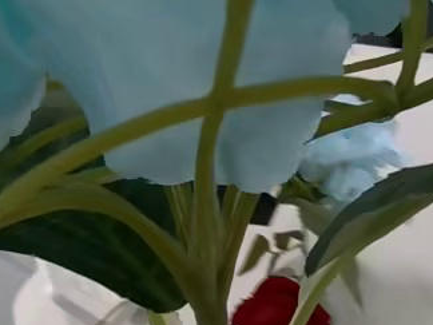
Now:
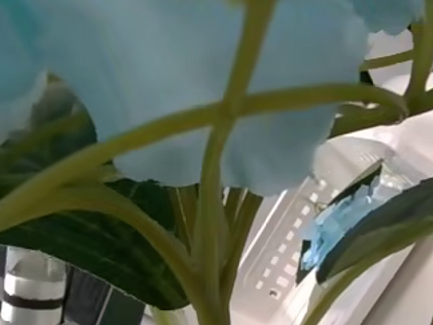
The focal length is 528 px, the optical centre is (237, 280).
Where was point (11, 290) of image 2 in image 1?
out of view
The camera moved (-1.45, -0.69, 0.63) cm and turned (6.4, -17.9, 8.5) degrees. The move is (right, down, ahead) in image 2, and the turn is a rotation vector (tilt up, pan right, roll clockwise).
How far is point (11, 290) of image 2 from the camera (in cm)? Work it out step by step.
In image 1: out of view, so can't triangulate
Estimated depth ≈ 61.7 cm
